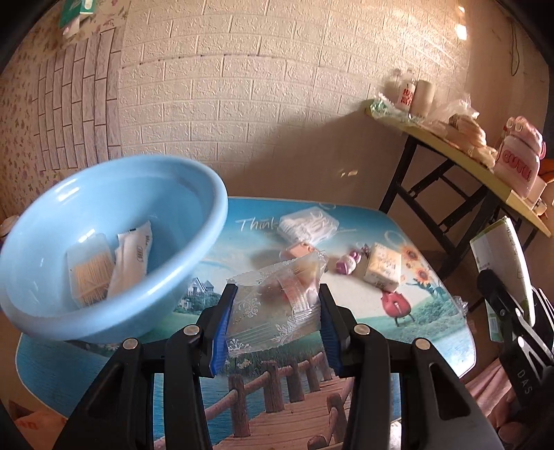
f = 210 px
(1) how much deeper in the frame is the white sachet at (133, 254) than the light blue basin at (194, 256)
Measure in centimetres. Digits only.
Solution: 5.4
(2) Kindly provide the distance between the small pink toy at (346, 265) and the picture-printed table at (215, 263). Measure in centimetres. Digits only.
Solution: 15.7
(3) Can you see whether the spot at pixel (209, 206) or the small pink toy at (346, 265) is farther from the camera?
Solution: small pink toy at (346, 265)
(4) how much further back is the spot at pixel (246, 74) compared to the spot at pixel (141, 302)
Measure in centimetres. Digits only.
Solution: 44.3
(5) What's the range from the camera to the tissue pack at (383, 270)? Measure in centimetres. Digits only.
Solution: 24.0
(6) Looking at this photo, what's the depth of the picture-printed table at (215, 263)? Measure in centimetres. Digits only.
Solution: 23.9
